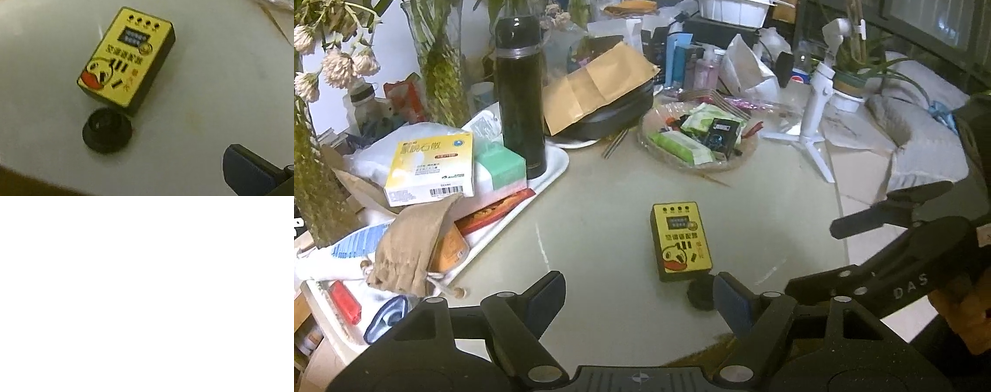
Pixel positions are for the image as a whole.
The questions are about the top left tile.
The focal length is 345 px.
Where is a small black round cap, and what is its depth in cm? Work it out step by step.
Location: (107, 129)
Edge pixels: (87, 120), (128, 143)
Apparent size = √((128 - 87)² + (143 - 120)²) = 47 px
Physical size ≈ 3.9 cm
Depth = focal length · physical size / apparent size = 345 · 3.9 / 47 = 28.6 cm
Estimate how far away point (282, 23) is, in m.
0.360
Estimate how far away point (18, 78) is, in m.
0.349
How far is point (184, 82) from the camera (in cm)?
32.4
